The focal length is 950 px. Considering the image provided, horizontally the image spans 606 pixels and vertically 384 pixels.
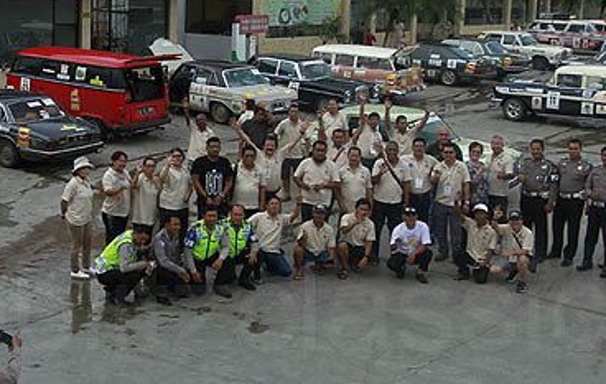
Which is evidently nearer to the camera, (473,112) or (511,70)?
(473,112)

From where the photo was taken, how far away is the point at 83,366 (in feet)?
29.2

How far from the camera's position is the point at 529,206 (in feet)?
40.4

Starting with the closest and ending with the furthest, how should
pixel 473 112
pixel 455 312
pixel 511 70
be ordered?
pixel 455 312
pixel 473 112
pixel 511 70

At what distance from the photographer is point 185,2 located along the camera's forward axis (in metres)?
33.8

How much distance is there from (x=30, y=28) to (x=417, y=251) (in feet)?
55.6

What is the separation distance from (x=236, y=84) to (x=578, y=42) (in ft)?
71.3

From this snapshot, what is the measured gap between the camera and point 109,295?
10.7 m

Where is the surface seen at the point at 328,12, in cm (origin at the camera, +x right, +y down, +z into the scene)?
(99, -698, 3679)

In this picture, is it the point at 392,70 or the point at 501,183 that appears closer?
the point at 501,183

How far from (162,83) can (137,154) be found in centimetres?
184

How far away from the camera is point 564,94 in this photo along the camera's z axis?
77.8ft

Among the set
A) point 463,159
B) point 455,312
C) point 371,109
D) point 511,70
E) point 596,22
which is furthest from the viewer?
point 596,22

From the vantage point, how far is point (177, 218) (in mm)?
10974

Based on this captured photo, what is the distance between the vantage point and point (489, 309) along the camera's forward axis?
1077 cm

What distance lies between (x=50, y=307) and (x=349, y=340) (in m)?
3.43

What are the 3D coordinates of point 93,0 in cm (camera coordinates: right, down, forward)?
(-596, -542, 2677)

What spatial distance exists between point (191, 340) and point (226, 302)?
4.06 feet

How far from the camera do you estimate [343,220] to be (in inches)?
466

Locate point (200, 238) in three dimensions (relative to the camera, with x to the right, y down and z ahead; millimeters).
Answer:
(-1177, 526, 10906)

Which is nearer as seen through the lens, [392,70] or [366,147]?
[366,147]

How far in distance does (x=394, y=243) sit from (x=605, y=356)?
3.05 meters

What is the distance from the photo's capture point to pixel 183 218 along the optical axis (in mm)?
11960
